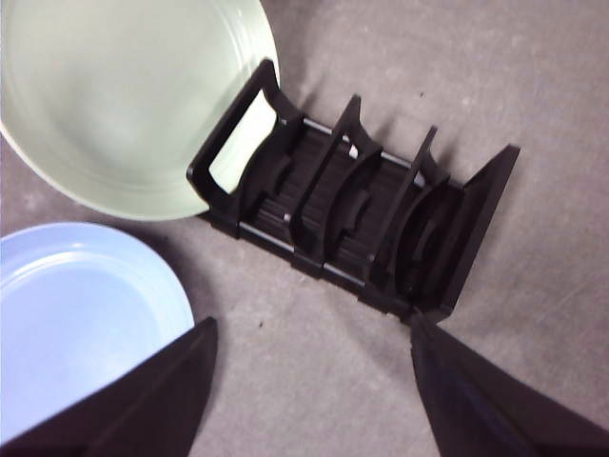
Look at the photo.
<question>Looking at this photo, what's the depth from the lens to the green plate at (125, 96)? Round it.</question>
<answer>28 centimetres</answer>
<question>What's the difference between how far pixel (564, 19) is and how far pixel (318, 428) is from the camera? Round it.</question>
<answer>12 centimetres</answer>
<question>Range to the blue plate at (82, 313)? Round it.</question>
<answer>31 centimetres</answer>
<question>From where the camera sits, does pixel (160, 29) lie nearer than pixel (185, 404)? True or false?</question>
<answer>false</answer>
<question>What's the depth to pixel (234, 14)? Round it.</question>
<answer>32 centimetres</answer>
